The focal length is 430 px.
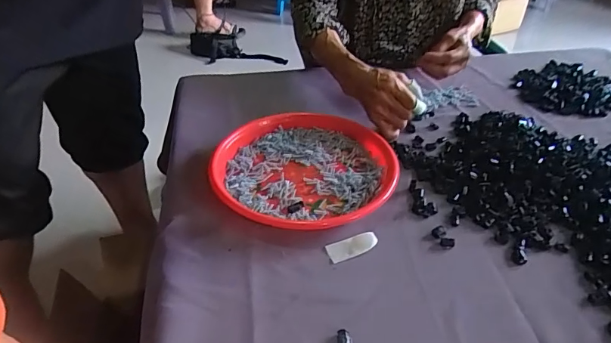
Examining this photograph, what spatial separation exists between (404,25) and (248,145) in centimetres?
41.3

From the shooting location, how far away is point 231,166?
1.913 feet

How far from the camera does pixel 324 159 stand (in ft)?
1.94

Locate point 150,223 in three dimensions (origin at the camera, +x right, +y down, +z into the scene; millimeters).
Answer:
(-372, 125, 1029)

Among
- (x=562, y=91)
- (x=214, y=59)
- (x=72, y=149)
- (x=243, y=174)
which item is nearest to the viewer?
(x=243, y=174)

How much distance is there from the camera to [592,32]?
2.39m

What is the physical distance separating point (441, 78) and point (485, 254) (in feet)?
1.26

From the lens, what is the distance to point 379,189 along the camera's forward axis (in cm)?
52.5

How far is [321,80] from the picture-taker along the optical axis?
769 millimetres

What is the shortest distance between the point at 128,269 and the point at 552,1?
252.9cm

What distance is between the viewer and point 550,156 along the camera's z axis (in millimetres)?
542

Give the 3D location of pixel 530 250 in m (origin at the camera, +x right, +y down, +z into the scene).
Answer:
(0.246, 0.086, 0.468)

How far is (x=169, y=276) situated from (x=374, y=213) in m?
0.24

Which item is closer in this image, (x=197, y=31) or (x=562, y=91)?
(x=562, y=91)

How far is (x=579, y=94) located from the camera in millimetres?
703

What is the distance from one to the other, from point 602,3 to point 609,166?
235.1 centimetres

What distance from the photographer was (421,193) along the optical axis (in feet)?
1.77

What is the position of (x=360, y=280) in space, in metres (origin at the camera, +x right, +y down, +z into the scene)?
(0.057, 0.113, 0.441)

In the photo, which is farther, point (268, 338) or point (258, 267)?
point (258, 267)

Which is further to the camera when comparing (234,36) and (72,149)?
(234,36)

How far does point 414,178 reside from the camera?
0.56 meters

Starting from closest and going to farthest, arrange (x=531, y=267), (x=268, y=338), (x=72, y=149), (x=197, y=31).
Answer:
(x=268, y=338), (x=531, y=267), (x=72, y=149), (x=197, y=31)

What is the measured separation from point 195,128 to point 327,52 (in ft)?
0.91
